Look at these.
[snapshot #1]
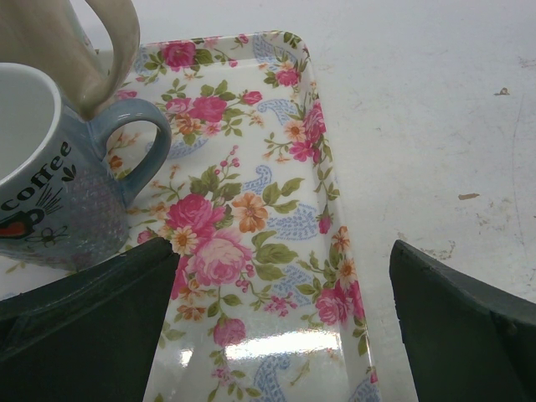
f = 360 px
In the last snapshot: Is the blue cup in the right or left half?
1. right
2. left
2
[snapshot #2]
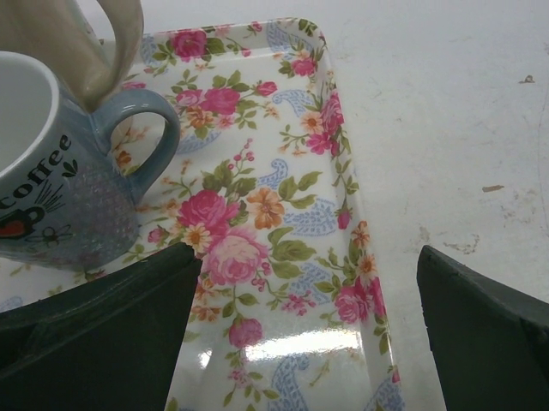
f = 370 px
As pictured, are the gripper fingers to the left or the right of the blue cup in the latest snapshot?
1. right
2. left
1
